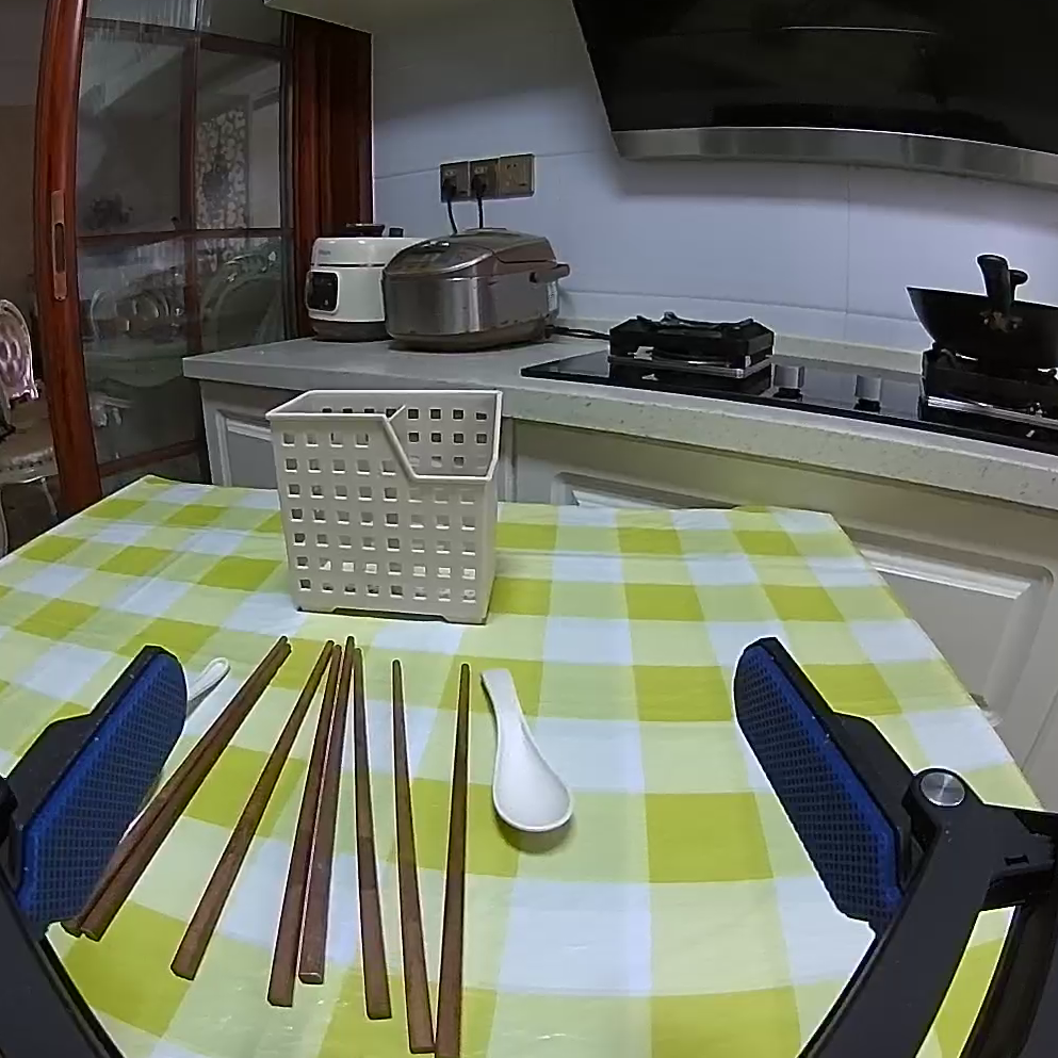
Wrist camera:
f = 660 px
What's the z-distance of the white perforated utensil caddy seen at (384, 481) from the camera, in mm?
421 mm.
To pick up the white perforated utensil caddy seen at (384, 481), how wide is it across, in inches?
5.8 in.
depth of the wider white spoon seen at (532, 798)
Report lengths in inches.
10.6 in.
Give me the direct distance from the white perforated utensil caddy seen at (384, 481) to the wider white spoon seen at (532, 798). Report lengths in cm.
22.2 cm.
